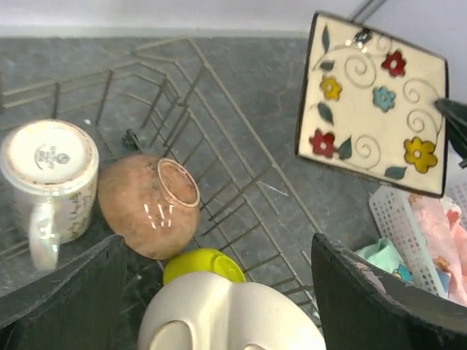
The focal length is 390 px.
Q1. If the camera turned toward the white patterned mug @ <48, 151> and badly overshot, from which edge of the view would the white patterned mug leave, right or left?
A1. Right.

Q2. If you cut the picture in two and binned the half with the white patterned mug, which half, right or left, did you bin?
A2. Left.

Q3. Moving the speckled tan glazed bowl @ <147, 186> away from the photo's centre by pushing: which side is the pusher on, right or left?
A3. Right.

